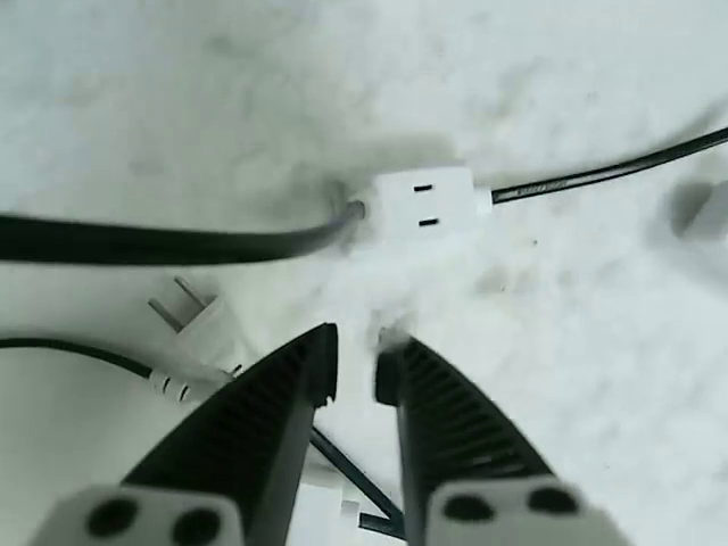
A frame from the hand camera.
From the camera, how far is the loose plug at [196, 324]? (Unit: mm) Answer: Around 179 millimeters
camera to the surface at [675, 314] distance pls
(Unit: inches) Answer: Around 8.0 inches
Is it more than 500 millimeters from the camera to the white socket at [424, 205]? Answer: Nope
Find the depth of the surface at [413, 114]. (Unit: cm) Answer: Around 19.4 centimeters
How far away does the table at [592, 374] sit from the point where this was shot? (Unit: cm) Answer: Around 20.1 centimeters
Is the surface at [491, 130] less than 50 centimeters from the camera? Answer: Yep
